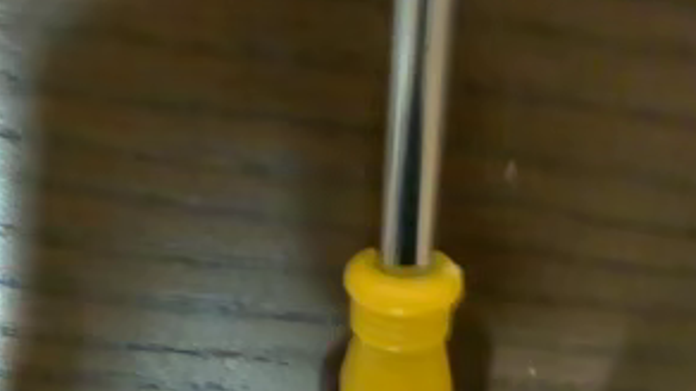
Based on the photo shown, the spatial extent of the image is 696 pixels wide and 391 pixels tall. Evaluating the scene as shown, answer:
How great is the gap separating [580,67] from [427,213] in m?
0.019

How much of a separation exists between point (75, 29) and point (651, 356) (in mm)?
68

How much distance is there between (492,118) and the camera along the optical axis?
0.074 meters

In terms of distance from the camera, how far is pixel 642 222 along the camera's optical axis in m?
0.079

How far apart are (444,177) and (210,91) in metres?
0.024

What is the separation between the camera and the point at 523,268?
8.1 cm

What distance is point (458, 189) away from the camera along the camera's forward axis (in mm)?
77

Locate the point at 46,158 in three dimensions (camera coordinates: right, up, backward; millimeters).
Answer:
(-29, 4, -72)

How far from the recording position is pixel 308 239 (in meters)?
0.078

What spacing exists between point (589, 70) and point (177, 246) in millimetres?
42

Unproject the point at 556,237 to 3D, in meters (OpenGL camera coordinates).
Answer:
(0.021, -0.004, -0.079)

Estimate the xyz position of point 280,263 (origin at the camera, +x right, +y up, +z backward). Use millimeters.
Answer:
(-7, -7, -79)

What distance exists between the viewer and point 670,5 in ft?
0.234

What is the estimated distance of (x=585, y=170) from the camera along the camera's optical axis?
77mm

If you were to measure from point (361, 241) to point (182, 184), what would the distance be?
0.019 m

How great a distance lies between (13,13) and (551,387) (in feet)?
0.220

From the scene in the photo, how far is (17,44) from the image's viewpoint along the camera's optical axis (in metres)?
0.068

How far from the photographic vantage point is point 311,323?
0.267 feet
